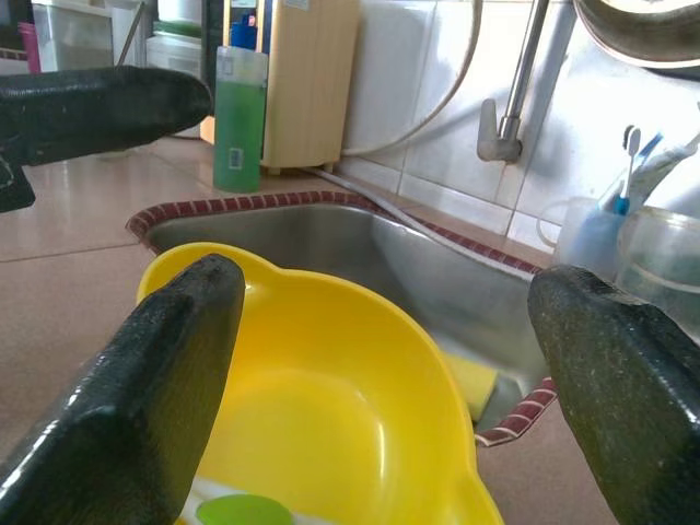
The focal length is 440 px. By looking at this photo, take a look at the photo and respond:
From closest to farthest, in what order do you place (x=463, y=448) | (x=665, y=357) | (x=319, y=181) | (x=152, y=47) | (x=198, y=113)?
1. (x=665, y=357)
2. (x=463, y=448)
3. (x=198, y=113)
4. (x=319, y=181)
5. (x=152, y=47)

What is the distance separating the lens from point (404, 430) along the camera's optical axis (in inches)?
6.18

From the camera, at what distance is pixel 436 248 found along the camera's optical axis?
555 mm

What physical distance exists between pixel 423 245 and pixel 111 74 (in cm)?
45.0

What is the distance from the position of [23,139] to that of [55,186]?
40.5 centimetres

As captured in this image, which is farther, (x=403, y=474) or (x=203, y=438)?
(x=403, y=474)

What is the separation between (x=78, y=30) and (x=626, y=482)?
0.933m

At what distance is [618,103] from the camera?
18.59 inches

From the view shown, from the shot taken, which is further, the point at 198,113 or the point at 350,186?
the point at 350,186

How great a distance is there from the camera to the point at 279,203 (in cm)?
59.0

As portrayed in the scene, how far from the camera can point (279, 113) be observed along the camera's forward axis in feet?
2.016

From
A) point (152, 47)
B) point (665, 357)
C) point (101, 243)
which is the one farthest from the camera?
point (152, 47)

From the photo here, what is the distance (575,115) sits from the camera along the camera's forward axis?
1.651 ft

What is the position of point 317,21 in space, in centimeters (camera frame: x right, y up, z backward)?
(-4.6, 33.2, -61.3)

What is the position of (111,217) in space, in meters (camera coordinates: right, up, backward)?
(-0.238, 0.040, -0.434)

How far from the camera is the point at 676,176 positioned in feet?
1.465

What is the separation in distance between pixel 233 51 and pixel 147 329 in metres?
0.537

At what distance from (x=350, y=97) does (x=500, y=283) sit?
418 millimetres

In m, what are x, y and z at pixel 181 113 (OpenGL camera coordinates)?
(-0.071, 0.060, -0.182)

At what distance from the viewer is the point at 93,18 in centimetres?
74.6

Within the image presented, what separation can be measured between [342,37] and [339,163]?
0.661 feet

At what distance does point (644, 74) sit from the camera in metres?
0.451

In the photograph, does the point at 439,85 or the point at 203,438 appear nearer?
the point at 203,438
